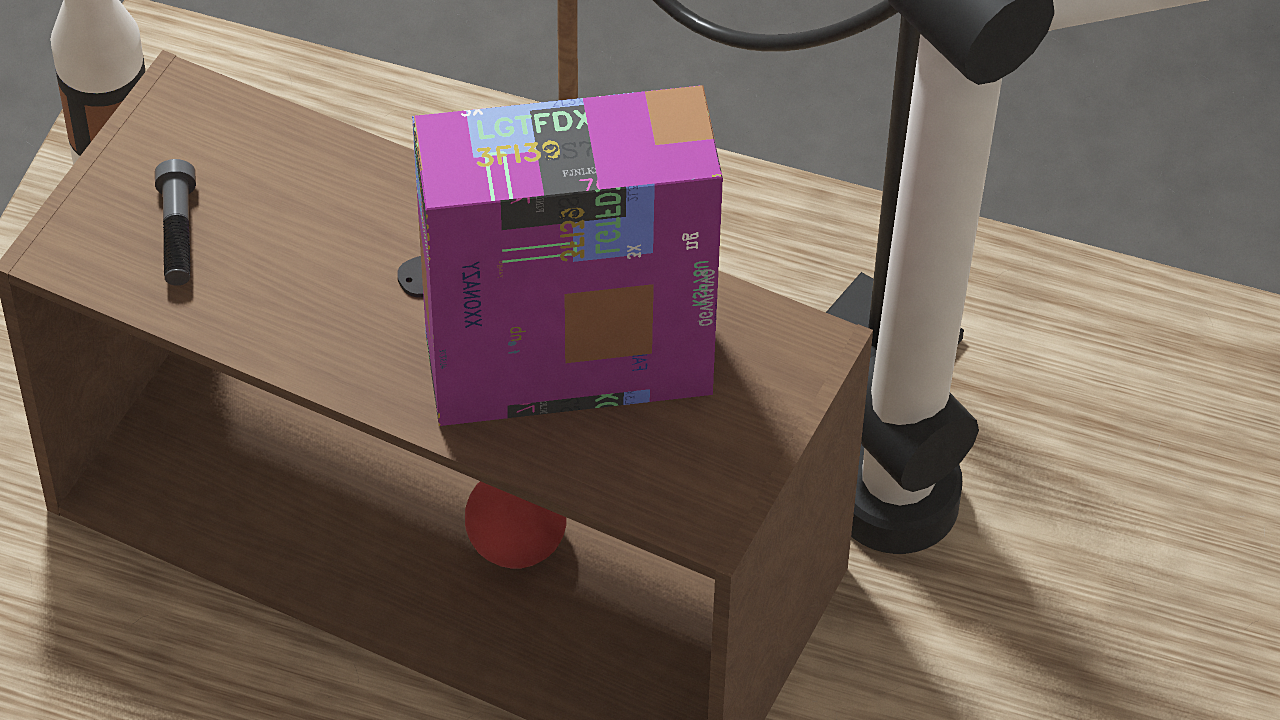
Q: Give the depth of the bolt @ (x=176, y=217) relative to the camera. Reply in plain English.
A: 2.11 m, roughly.
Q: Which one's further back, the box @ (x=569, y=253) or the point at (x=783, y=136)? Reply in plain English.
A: The farther one is the point at (x=783, y=136).
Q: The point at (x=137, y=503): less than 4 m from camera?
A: yes
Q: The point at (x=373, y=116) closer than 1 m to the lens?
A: no
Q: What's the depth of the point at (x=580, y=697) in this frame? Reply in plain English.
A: I'd estimate 2.22 m.
